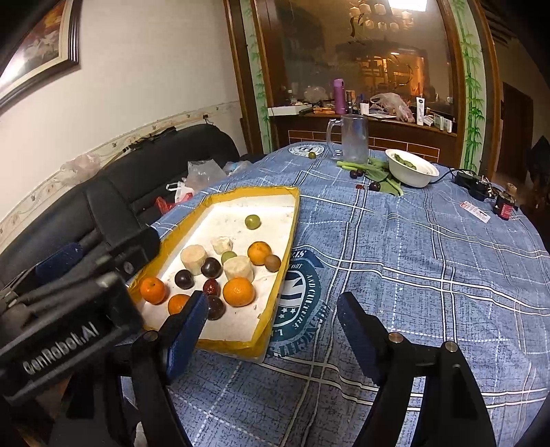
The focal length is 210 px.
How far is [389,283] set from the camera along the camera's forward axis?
22.9cm

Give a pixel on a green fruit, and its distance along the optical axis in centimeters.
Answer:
[312,155], 62.4 centimeters

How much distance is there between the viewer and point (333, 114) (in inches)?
41.29

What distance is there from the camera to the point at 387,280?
0.765ft

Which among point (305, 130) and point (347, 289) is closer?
point (347, 289)

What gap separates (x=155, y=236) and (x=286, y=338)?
15.9cm

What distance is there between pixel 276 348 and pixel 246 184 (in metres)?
0.381

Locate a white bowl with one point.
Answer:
(411, 167)

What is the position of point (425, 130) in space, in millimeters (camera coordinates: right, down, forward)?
(825, -573, 802)

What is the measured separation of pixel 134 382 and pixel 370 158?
2.147ft

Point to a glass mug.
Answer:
(354,138)

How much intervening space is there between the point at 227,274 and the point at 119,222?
2.897 ft

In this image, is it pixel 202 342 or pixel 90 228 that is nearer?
pixel 202 342

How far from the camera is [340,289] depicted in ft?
0.783

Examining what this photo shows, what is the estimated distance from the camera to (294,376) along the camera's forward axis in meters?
0.161

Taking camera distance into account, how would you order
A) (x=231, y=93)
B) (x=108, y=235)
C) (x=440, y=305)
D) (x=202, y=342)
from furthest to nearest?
(x=231, y=93), (x=108, y=235), (x=440, y=305), (x=202, y=342)

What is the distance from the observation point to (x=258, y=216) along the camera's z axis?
35.7 centimetres

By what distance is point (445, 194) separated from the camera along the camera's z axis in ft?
1.250

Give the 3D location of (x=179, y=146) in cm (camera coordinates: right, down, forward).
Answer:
(-54.6, -54.1, 109.2)

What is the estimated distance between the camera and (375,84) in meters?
0.923
